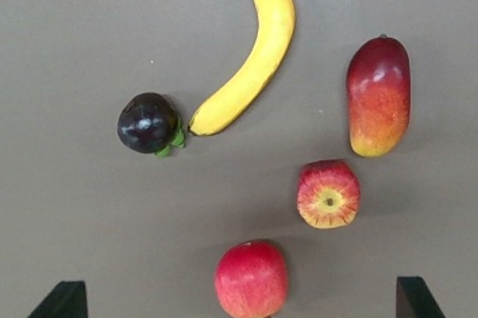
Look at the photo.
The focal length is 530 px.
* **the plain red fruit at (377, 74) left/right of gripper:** right
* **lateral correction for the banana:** left
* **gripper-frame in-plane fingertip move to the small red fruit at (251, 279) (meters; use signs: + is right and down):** [-0.017, 0.155]
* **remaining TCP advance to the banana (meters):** 0.367
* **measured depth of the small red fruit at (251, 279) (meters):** 0.522
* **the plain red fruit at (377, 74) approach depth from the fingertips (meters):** 0.335
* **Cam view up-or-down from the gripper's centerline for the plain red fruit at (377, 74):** up
